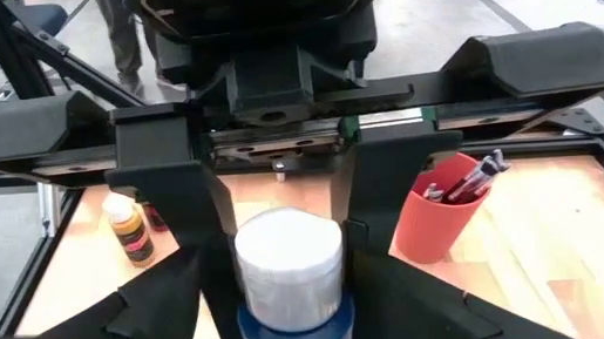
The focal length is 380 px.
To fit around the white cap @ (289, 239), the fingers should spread twenty-four millimetres.
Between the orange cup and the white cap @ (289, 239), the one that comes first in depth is the white cap.
